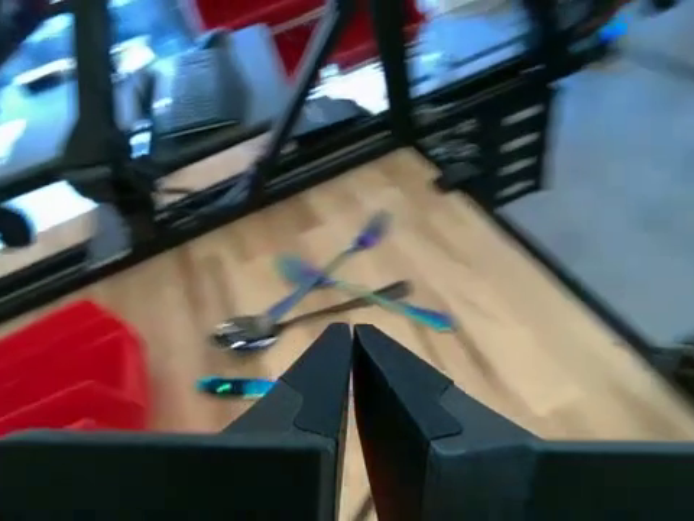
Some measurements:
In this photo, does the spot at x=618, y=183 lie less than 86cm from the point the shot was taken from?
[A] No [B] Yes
A
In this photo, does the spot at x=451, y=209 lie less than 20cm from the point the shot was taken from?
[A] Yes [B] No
B
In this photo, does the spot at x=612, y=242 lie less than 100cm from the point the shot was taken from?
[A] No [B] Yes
A
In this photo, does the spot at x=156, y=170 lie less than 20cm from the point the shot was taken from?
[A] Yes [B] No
B
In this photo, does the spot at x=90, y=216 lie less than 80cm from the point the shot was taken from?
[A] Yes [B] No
A
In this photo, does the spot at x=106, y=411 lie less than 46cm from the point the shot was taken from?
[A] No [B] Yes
B
